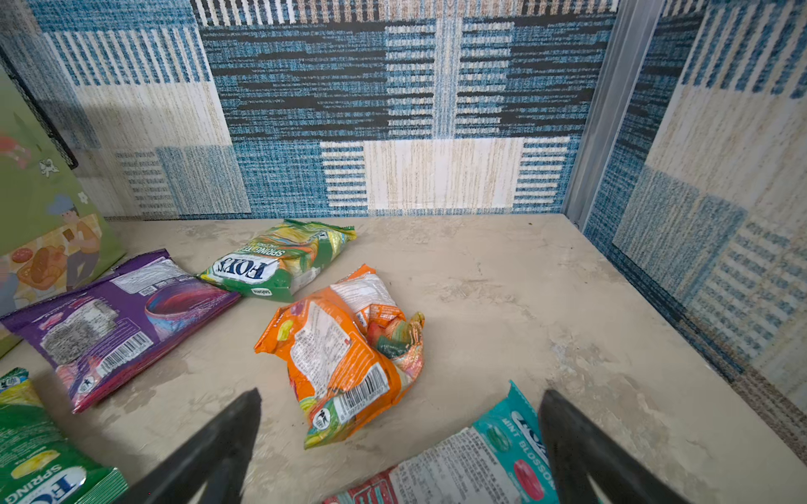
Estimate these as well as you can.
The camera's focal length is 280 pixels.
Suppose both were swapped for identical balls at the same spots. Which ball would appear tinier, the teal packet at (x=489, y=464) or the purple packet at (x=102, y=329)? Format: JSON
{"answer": "the purple packet"}
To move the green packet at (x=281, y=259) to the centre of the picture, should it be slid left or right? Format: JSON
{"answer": "right"}
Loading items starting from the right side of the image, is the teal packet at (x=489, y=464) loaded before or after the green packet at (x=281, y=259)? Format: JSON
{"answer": "before"}
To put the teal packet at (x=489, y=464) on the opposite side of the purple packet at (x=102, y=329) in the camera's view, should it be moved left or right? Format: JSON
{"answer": "left"}
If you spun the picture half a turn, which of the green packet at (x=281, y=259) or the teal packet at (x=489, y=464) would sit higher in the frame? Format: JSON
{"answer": "the teal packet"}
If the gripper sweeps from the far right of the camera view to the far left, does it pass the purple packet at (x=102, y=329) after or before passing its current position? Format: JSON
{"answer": "after"}
